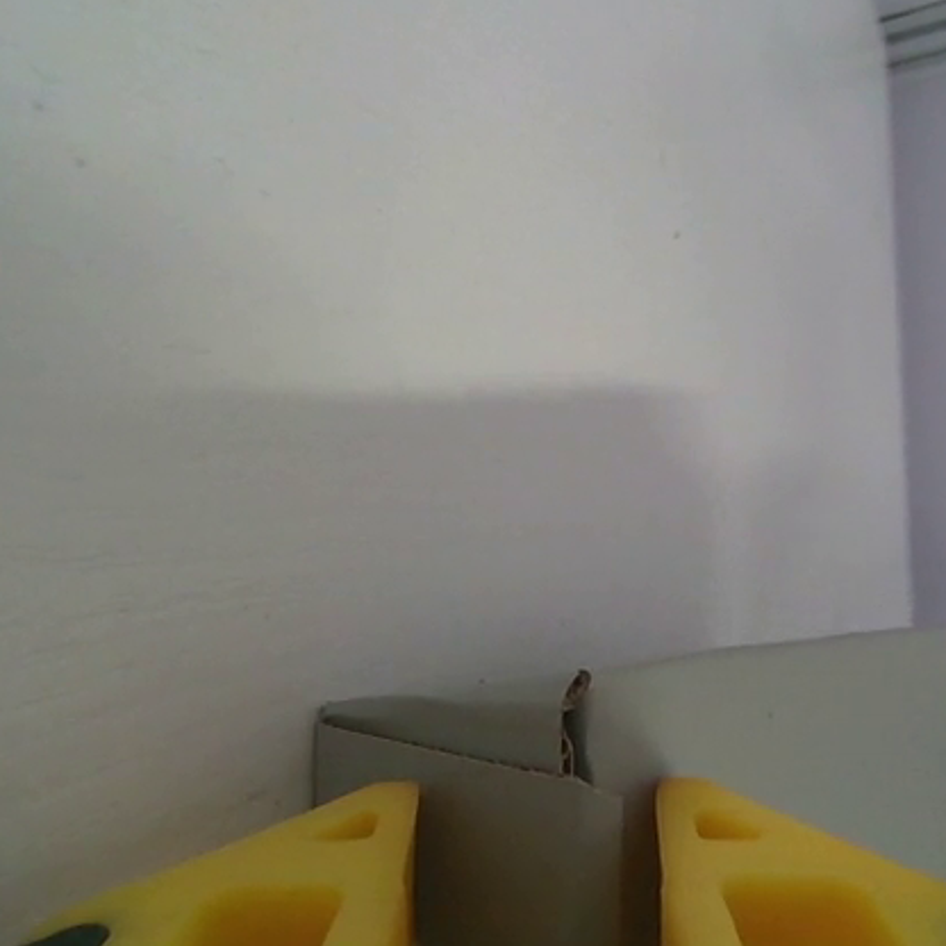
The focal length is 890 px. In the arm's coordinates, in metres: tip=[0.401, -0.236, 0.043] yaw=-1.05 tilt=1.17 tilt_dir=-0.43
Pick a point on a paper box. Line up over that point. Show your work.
Paper box: pixel (535, 872)
Where the gripper would land: (308, 806)
Offset right in the image ~ -0.013 m (as if seen from straight overhead; perspective puts the point's pixel right of the landing spot)
Offset up in the image ~ 0.000 m
Image right, in the arm's axes = (cos(yaw), sin(yaw)) = (cos(-1.05), sin(-1.05)) = (0.498, -0.867)
Image up, in the arm's axes = (-sin(yaw), cos(yaw)) = (0.867, 0.498)
Move = offset right * image right + offset up * image up = -0.013 * (0.498, -0.867) + 0.000 * (0.867, 0.498) = (-0.006, 0.011) m
New position = tip + move = (0.401, -0.236) + (-0.006, 0.011) = (0.395, -0.225) m
Length of the move = sqrt((-0.006)**2 + 0.011**2) = 0.013 m
Lined up already (within 0.02 m)? 0.013 < 0.02, so yes
